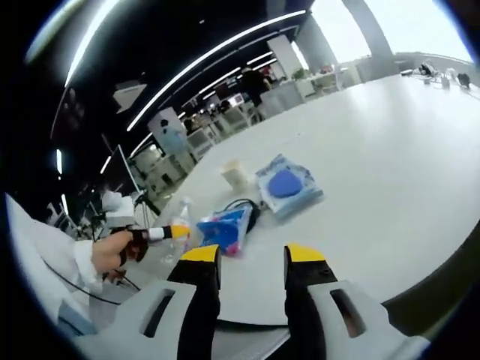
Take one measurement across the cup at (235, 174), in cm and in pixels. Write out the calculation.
Actual size: about 6.0 cm
Opposite edges: (226, 180), (245, 170)
Size in the image = sqrt((245 - 226)^2 + (180 - 170)^2) = 21 px
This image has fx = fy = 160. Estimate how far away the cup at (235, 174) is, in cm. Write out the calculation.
Depth = focal length * actual size / size in the image = 160 * 6.0 / 21 = 45.7 cm
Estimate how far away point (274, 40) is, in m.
4.27
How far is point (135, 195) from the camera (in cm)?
58.0
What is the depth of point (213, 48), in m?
3.17
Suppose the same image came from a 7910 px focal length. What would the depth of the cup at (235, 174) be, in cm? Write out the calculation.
Depth = focal length * actual size / size in the image = 7910 * 6.0 / 21 = 2260.0 cm
